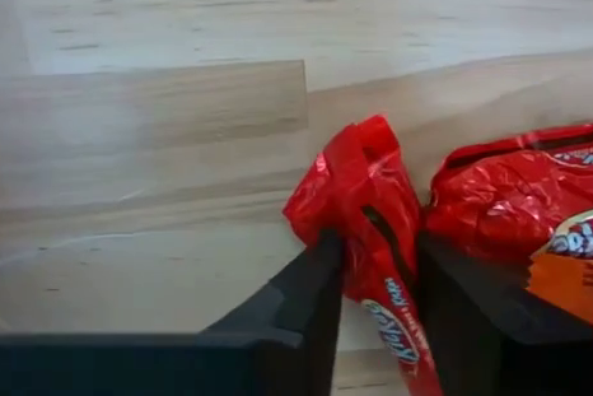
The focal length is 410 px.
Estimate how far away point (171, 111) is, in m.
0.107
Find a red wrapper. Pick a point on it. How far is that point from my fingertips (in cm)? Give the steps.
Where the fingertips would meet: at (379, 246), depth ≈ 11.0 cm
Red wrapper: at (561, 190), depth ≈ 9.7 cm
Ahead = object depth − fingertip depth = 9.7 − 11.0 = -1.3 cm
Right of the fingertips ≈ 4.2 cm
Down from the fingertips ≈ -1.5 cm
Straight-line distance = √(ahead² + right² + down²) = √((-1.3)² + 4.2² + (-1.5)²) = 4.6 cm
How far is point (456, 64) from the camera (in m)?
0.105
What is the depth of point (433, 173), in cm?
11.3
